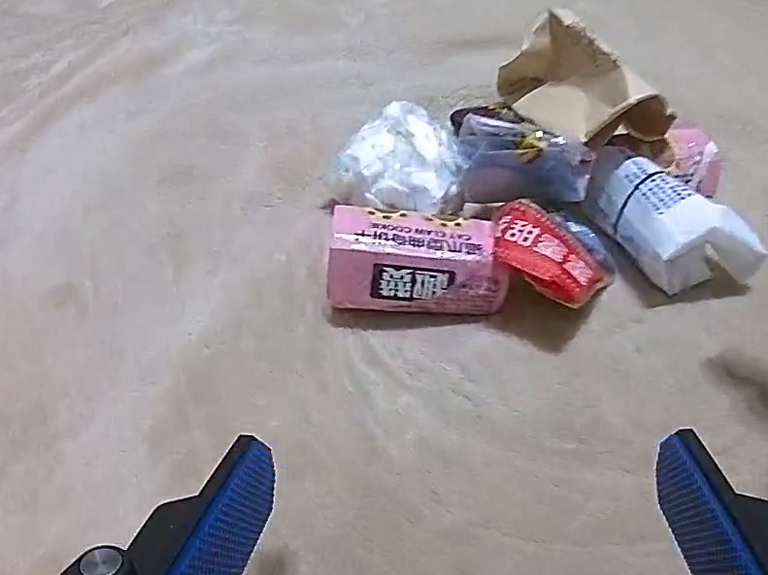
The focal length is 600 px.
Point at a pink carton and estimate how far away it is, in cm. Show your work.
Pixel: (398, 262)
Opposite edges: (329, 256), (498, 265)
Apparent size = sqrt((498 - 329)**2 + (265 - 256)**2) = 169 px
Physical size ~ 5.8 cm
Depth = focal length * physical size / apparent size = 600 * 5.8 / 169 = 20.6 cm
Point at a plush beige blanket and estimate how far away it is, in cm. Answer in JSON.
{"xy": [16, 284], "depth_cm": 19.4}
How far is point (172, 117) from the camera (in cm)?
28.3
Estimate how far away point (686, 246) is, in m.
0.216
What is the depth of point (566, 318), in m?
0.222
